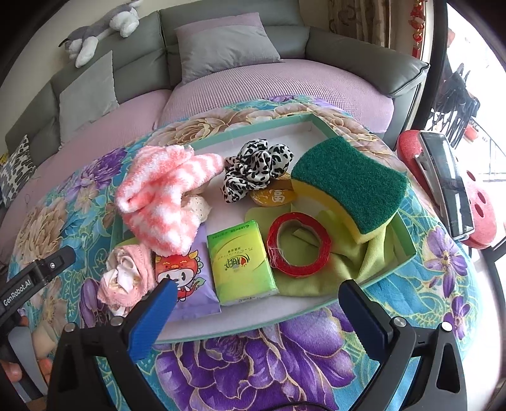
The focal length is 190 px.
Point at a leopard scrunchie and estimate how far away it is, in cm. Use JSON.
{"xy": [256, 167], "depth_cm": 18.1}
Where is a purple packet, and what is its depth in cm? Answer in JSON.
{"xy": [187, 284], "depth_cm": 14.3}
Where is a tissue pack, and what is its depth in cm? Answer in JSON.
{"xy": [240, 262], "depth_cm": 15.0}
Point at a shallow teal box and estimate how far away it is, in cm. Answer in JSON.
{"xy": [316, 118], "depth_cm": 23.8}
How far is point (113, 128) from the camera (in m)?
0.441
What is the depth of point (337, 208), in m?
0.148
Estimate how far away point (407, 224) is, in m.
0.162
